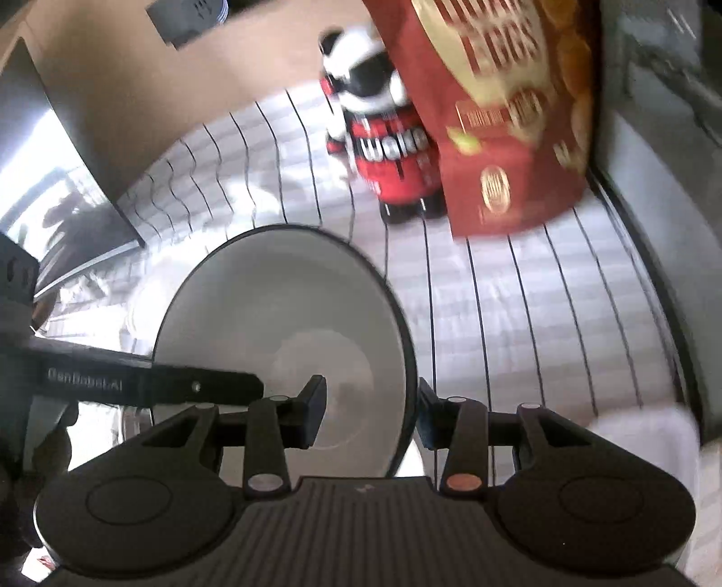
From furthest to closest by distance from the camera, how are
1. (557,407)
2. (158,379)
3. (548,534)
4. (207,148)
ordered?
(207,148) > (557,407) > (158,379) > (548,534)

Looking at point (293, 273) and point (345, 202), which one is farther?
point (345, 202)

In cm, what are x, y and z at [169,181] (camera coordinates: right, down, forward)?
(-32.4, -20.6, 46.4)

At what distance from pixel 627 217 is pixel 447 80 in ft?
0.813

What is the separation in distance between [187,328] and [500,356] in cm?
25.8

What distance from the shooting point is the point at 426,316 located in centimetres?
33.6

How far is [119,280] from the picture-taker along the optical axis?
0.545m

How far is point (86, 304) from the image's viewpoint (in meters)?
0.491

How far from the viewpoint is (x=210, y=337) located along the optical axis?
0.157m

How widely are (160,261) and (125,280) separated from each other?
0.716 ft

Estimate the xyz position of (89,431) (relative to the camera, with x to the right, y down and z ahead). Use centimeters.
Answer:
(-45.5, 20.7, 38.6)

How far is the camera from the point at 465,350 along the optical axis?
0.305m

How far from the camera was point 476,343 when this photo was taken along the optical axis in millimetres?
305

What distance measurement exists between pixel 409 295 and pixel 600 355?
0.683ft

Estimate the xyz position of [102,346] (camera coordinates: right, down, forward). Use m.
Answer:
(-0.435, 0.068, 0.429)

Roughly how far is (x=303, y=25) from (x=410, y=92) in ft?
0.712

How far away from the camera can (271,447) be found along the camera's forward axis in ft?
0.218

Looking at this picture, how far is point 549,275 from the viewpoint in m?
0.316

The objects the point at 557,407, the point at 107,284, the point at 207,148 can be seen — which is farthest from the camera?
the point at 107,284

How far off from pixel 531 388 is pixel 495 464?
0.075 metres

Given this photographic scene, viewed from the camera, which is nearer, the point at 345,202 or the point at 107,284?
the point at 345,202

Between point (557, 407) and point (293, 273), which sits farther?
point (557, 407)

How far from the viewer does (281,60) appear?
342 millimetres
